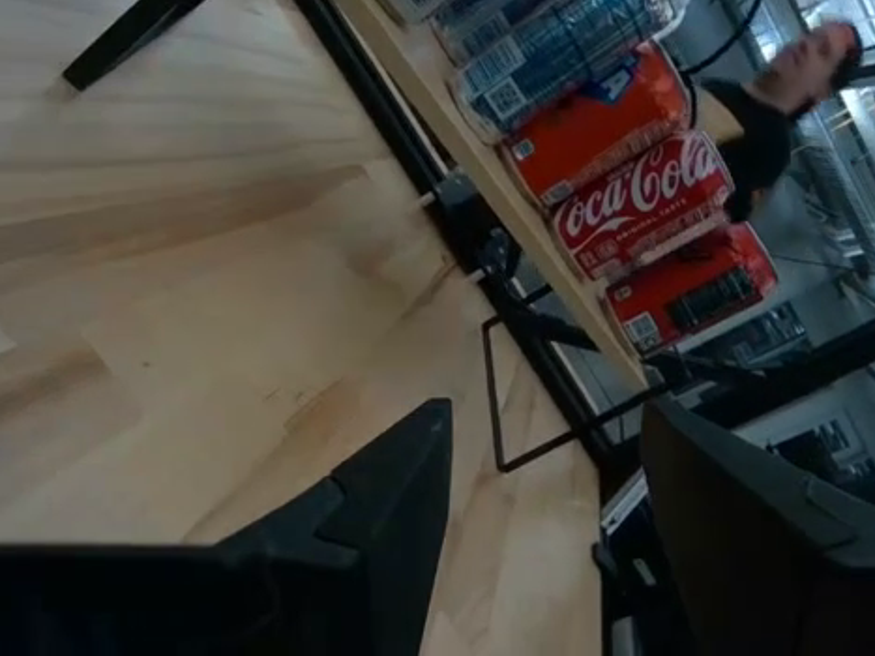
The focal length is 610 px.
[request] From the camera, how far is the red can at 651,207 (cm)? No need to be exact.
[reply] 41 cm
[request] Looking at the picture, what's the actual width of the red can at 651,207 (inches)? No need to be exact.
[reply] 3 in
